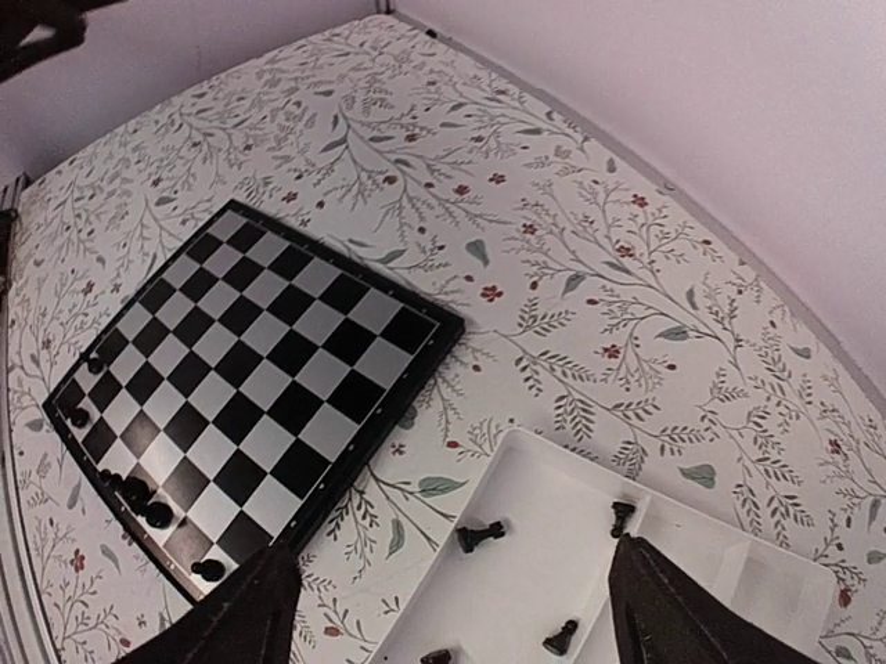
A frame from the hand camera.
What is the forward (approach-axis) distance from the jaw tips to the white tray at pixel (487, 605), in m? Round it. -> About 0.10 metres.
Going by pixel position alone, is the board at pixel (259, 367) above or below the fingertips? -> The board at pixel (259, 367) appears above the fingertips in the photo.
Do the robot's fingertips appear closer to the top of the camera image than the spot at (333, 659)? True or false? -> True.
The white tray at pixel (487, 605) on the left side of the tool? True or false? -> false
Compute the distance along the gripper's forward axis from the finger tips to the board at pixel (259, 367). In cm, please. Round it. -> The board at pixel (259, 367): 23 centimetres.
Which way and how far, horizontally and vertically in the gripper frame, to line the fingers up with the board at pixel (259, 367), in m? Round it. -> It's 0.14 metres left and 0.08 metres down in the gripper's frame.
